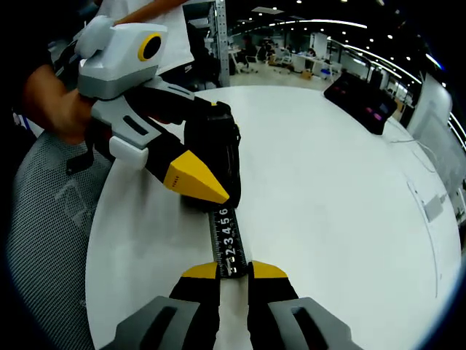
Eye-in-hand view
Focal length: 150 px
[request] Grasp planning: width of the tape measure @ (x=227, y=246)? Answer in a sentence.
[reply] In reality, the tape measure @ (x=227, y=246) is 0.023m wide.
